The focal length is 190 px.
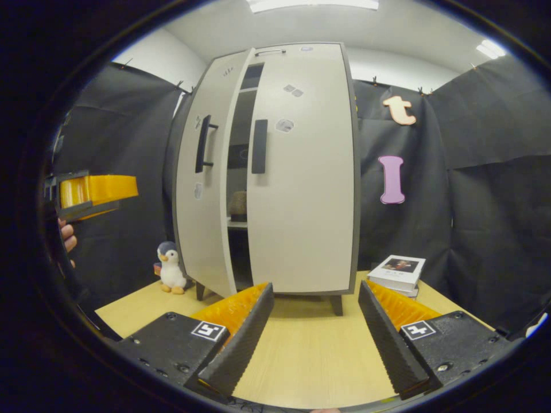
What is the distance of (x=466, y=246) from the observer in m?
0.57

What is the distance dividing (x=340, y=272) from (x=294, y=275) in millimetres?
122

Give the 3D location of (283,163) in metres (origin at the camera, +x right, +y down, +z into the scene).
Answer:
(0.016, -0.119, 0.434)

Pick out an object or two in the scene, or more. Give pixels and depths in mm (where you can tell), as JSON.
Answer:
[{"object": "shoe", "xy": [238, 203], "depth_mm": 464}, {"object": "table", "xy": [311, 356]}]

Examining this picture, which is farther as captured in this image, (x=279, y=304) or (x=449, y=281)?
(x=449, y=281)

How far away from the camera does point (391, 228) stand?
33.36 inches

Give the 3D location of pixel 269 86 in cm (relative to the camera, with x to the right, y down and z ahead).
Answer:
(-4.1, -40.1, 43.4)

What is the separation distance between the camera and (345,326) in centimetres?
37.9

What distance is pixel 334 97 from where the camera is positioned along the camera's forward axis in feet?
1.34

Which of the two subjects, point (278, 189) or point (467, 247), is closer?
point (278, 189)

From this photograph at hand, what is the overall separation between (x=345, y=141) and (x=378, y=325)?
0.45 meters

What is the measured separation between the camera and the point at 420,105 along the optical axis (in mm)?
756

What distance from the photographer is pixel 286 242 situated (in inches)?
17.58

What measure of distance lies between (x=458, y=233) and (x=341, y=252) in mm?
895

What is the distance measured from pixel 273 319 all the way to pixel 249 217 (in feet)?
1.14

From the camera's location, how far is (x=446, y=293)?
0.65 meters

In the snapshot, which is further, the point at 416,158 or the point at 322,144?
the point at 416,158

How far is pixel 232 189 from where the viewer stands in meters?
0.77
